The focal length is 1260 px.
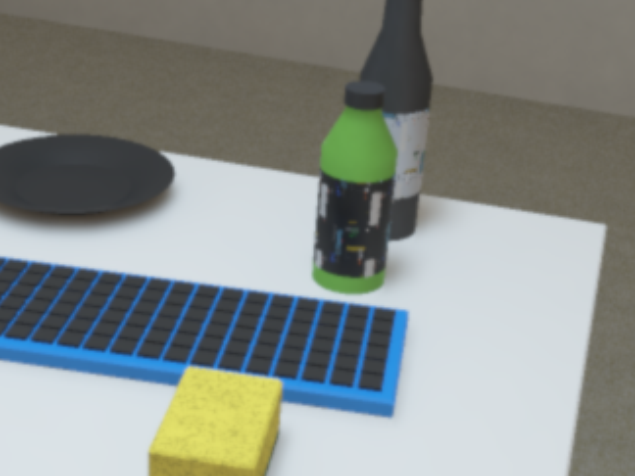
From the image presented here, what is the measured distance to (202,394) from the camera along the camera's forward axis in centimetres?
77.1

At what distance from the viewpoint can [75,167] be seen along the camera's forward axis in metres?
1.171

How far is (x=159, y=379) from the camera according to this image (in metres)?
0.849

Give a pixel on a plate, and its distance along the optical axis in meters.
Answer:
[71, 173], 1.158 meters

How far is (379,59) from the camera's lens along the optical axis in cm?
102.7

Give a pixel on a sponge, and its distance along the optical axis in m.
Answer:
[214, 445], 0.724 m

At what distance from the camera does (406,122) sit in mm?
1037

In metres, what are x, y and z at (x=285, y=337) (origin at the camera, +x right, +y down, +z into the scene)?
(-0.023, 0.070, 0.888)

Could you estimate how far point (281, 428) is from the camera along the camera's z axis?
2.680ft

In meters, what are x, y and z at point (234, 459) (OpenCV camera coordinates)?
(-0.047, 0.126, 0.714)

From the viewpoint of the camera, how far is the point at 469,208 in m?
1.158

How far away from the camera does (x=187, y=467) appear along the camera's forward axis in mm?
716
